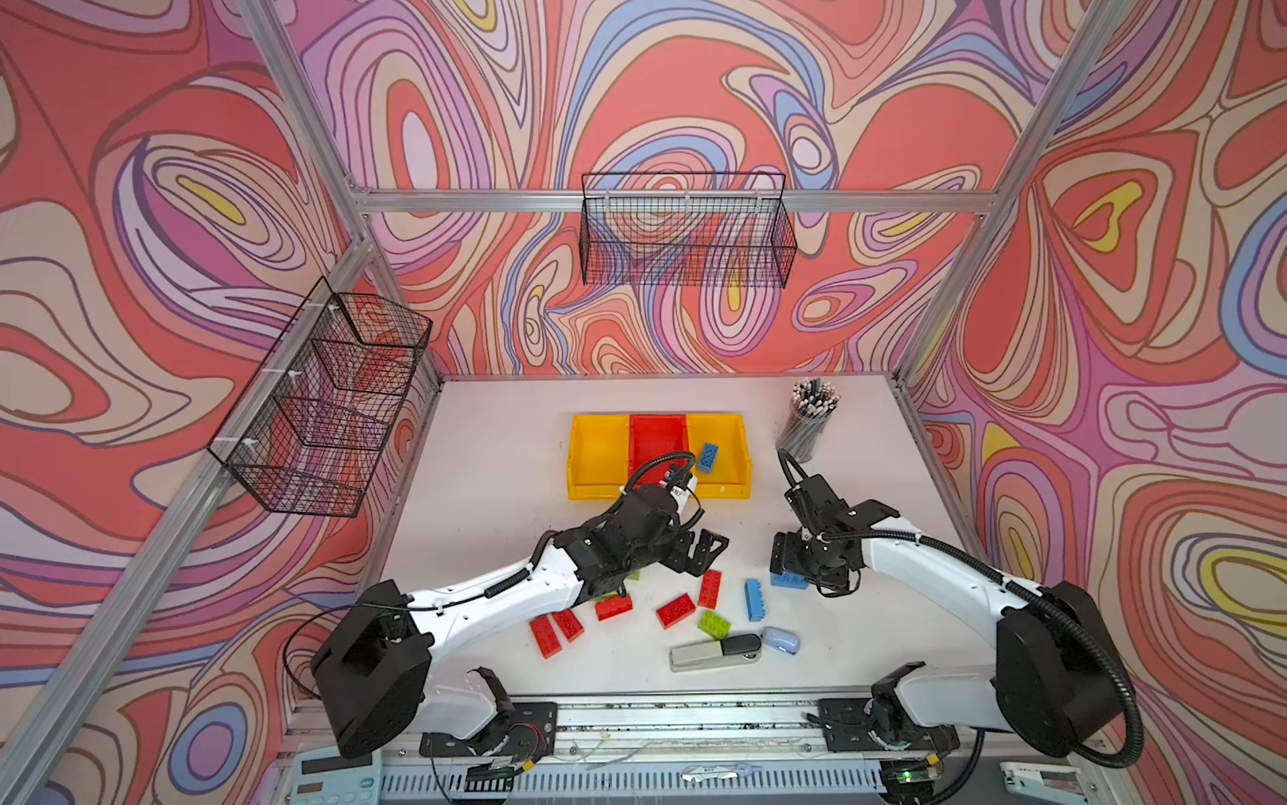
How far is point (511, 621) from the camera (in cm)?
51.7
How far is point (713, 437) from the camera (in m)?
1.104
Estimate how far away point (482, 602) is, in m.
0.476
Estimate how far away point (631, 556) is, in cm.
63.2
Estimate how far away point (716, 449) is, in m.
1.076
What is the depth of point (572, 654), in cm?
82.4
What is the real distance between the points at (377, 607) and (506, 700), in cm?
33.7
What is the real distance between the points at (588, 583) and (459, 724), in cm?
24.2
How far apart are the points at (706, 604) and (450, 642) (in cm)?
52.0
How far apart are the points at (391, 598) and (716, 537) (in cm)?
47.2
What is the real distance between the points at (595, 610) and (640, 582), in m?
0.100
